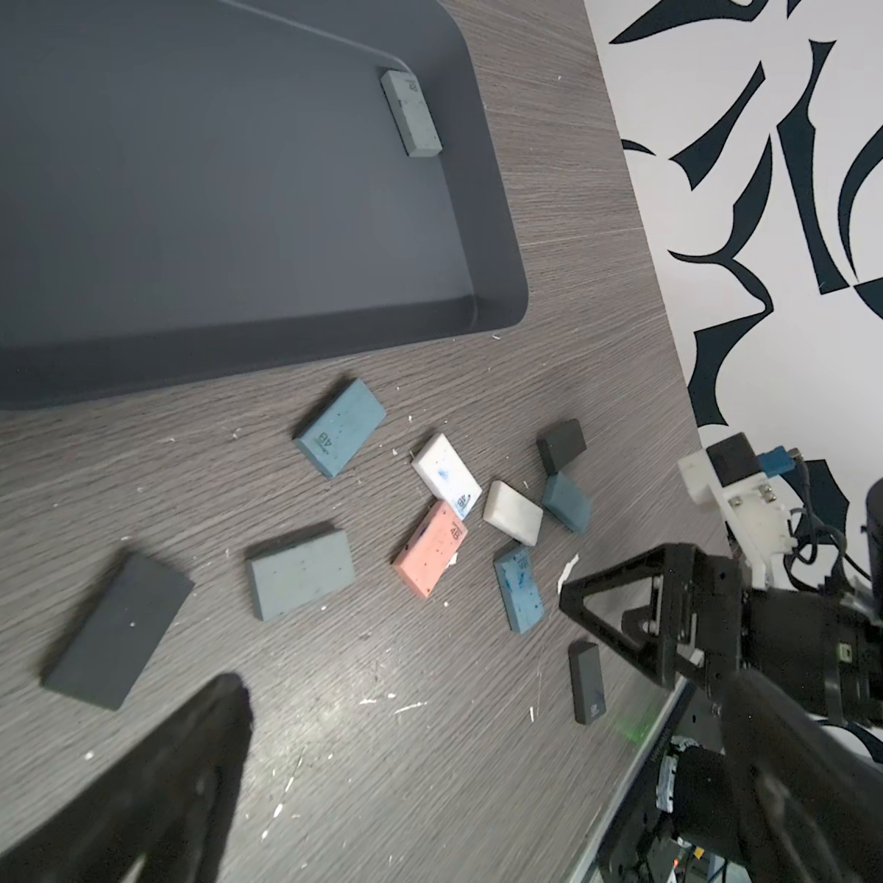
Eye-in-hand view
[request] Give me the side offset to the blue eraser at 353,415, measured from the fingertips. Tell me briefly.
[reply] Looks like 6.3cm left.
[request] I need to line up with the white eraser at 510,510. How far sideways? Tell me briefly.
[reply] Roughly 2.3cm right.
[request] Give me the depth of the white eraser at 510,510. Tell me briefly.
[reply] 32.6cm, roughly.
[request] From this vantage point, how far off is the blue eraser at 353,415? Tell me briefly.
[reply] About 25.2cm.
